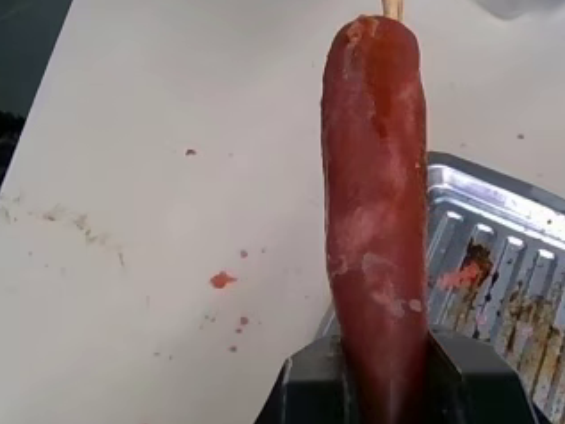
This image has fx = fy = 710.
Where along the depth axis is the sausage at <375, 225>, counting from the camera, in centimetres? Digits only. 8.9
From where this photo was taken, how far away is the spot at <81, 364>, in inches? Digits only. 8.7
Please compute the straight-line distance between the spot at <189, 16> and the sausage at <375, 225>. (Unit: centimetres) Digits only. 25.0
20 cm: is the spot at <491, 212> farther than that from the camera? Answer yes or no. yes
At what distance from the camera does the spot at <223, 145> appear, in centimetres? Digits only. 27.7
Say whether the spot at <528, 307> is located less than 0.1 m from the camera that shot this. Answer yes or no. no
